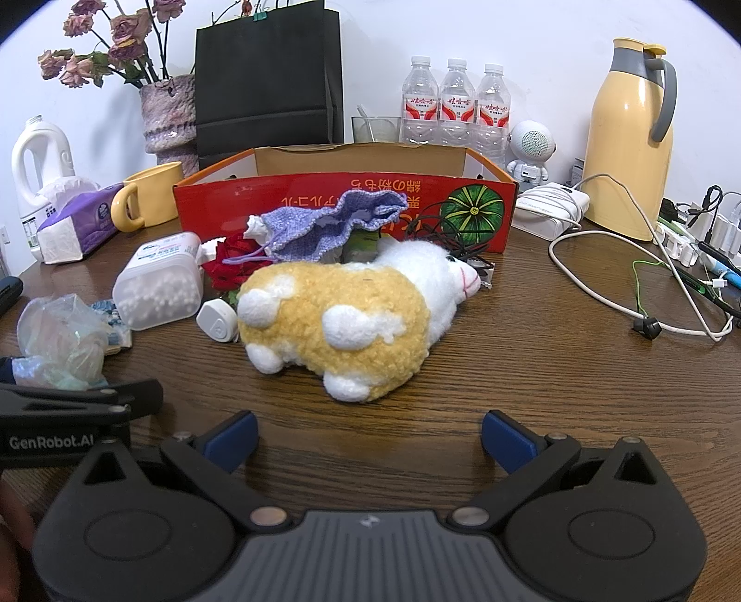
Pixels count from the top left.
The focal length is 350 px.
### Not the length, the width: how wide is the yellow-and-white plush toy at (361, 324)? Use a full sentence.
The true width of the yellow-and-white plush toy at (361, 324) is 6.4 centimetres.

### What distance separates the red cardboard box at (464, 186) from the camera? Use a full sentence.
The red cardboard box at (464, 186) sits 26.1 centimetres from the camera.

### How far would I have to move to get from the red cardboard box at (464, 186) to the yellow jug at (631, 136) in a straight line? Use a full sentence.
A string stretched from the red cardboard box at (464, 186) to the yellow jug at (631, 136) would measure 31.2 centimetres.

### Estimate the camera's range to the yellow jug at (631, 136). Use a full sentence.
The distance between the lens and the yellow jug at (631, 136) is 30.8 centimetres.

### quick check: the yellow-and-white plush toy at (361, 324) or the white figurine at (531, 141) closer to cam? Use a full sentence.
For the yellow-and-white plush toy at (361, 324) versus the white figurine at (531, 141), closer to the camera is the yellow-and-white plush toy.

